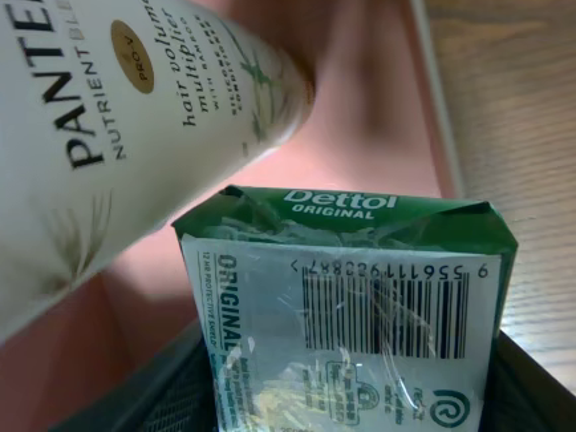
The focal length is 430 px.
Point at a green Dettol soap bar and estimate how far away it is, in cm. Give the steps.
Pixel: (349, 281)
Opposite edges: (198, 308), (501, 308)
Size in pixels = 501 - 198 = 303 px
Real size: about 4.9 cm
Distance = focal length * real size / size in pixels = 430 * 4.9 / 303 = 7.0 cm
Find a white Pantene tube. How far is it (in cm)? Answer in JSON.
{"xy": [104, 97], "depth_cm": 6.5}
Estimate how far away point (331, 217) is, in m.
0.073
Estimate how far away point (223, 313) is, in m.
0.073
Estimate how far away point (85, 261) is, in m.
0.065
